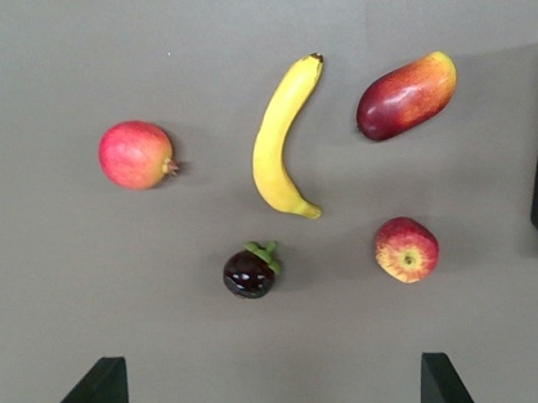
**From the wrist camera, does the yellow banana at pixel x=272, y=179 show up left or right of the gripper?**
left

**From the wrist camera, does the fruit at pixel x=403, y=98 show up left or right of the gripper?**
right

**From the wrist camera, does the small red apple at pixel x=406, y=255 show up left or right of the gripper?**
right

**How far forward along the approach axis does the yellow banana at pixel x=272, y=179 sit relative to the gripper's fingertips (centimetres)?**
around 40.5 centimetres

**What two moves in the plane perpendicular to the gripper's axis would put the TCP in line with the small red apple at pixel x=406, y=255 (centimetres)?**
right by 11.7 centimetres, then down by 5.7 centimetres

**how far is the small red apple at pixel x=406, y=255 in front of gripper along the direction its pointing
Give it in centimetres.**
around 38.3 centimetres

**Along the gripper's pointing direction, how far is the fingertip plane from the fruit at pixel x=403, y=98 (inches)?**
around 14.3 inches

